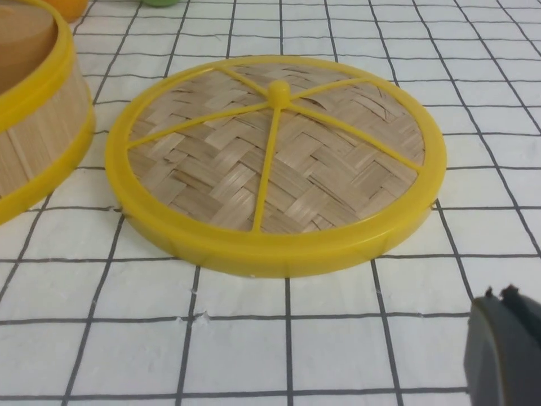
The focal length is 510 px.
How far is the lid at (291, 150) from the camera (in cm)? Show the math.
Actual span ≈ 21.4 cm
Edge pixels: (108, 146), (444, 155)
Span in the image = √((444 − 108)² + (155 − 146)²) = 336 px
Distance from the camera = focal length × actual span / span in the image = 510 × 21.4 / 336 = 32.5 cm
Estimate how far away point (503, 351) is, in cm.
9.7
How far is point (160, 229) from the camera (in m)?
0.274
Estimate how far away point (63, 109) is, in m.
0.314
